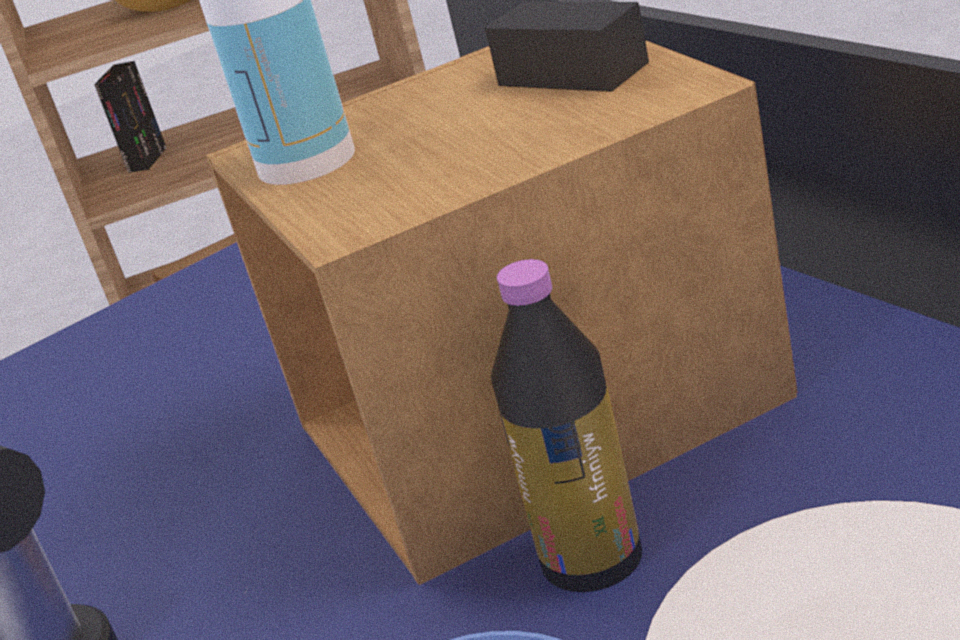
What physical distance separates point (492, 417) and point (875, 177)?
436 mm

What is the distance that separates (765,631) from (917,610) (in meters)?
0.09

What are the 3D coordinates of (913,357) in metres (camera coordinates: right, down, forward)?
(0.318, 0.028, 1.024)

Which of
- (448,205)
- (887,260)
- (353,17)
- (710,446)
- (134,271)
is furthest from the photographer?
(353,17)

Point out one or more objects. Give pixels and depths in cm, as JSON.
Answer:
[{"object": "box", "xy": [568, 45], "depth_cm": 94.1}]

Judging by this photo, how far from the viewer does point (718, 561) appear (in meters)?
0.85

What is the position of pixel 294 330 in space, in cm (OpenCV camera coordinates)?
(-14.5, 0.8, 108.9)

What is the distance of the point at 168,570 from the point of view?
1007 millimetres

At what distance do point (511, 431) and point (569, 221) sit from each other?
138 millimetres

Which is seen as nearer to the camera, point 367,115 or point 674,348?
point 674,348

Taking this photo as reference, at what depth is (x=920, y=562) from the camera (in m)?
0.83

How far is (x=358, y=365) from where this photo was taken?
0.85 m

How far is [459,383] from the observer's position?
88.3 cm

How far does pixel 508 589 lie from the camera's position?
0.91 metres

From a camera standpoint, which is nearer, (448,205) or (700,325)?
(448,205)

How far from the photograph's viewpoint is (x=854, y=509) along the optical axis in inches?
33.86

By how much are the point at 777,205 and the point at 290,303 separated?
1.518 ft

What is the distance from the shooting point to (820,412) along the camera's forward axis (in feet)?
3.25
